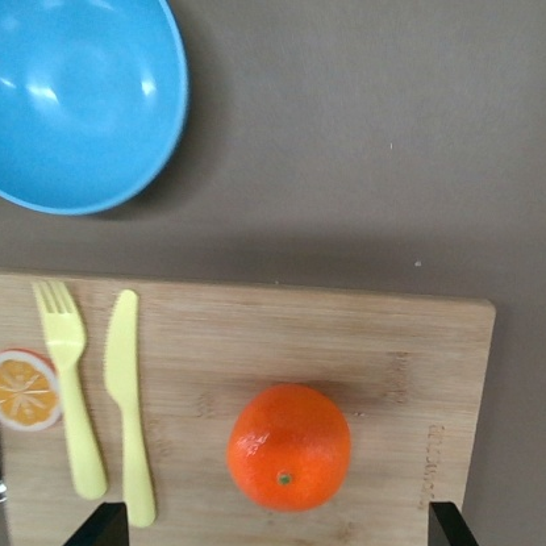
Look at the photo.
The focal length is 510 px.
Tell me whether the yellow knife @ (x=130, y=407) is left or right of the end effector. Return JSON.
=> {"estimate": "left"}
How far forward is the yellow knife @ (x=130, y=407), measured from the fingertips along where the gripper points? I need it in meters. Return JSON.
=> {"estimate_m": 0.173}
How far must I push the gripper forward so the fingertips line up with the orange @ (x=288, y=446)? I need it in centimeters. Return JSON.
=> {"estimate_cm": 11.9}
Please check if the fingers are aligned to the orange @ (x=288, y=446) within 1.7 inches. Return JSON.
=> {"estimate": true}
